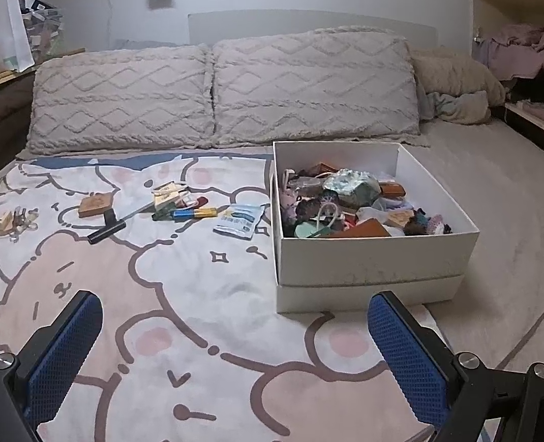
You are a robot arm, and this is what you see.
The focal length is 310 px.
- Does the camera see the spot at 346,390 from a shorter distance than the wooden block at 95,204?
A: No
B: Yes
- B
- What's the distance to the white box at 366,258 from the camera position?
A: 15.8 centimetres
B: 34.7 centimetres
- B
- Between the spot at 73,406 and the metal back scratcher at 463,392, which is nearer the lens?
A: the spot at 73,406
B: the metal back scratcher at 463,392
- B
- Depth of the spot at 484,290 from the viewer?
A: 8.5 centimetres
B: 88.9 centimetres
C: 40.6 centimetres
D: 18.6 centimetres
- C
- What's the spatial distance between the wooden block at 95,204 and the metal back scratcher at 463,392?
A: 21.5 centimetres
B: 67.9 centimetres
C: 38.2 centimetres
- B
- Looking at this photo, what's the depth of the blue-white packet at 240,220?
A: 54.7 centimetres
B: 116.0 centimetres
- A
